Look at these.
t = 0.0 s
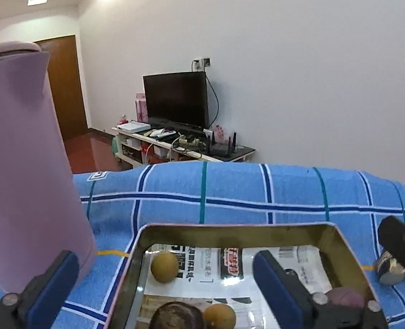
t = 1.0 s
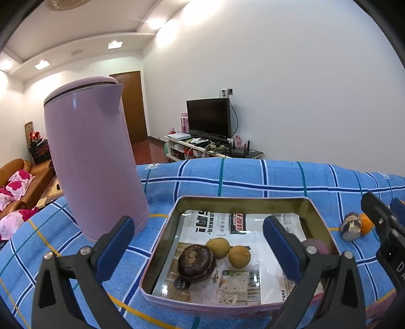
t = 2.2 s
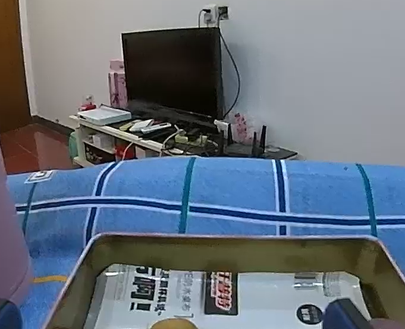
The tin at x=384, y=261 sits 21.7 centimetres from the camera.
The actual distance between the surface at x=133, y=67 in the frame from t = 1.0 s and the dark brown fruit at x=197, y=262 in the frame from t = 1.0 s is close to 472.9 centimetres.
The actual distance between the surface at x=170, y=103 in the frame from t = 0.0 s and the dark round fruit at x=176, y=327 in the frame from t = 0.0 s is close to 190.5 centimetres.
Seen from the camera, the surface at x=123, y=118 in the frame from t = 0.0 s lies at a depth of 236.7 centimetres.
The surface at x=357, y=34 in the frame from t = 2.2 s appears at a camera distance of 126.4 centimetres.
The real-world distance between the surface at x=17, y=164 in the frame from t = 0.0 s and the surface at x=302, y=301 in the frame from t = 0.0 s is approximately 18.7 centimetres.
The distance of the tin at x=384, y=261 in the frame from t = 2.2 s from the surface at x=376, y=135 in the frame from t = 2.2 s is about 124.4 centimetres.
